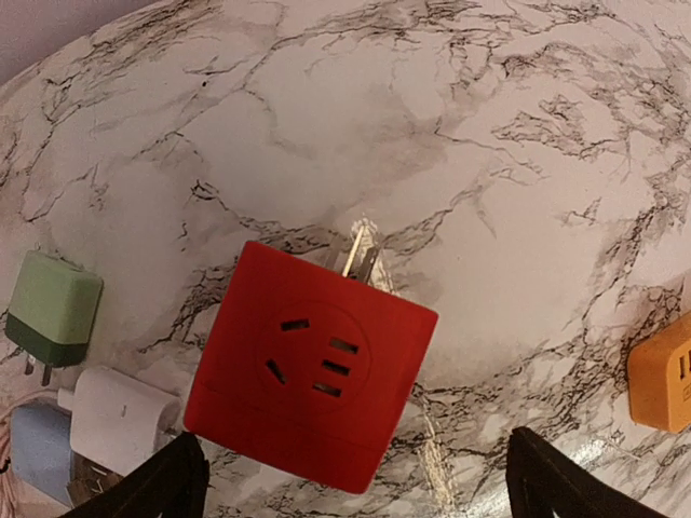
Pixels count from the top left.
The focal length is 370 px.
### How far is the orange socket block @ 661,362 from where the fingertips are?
163 mm from the fingertips.

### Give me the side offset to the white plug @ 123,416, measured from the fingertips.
It's 93 mm to the left.

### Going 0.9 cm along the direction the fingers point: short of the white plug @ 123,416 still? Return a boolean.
true

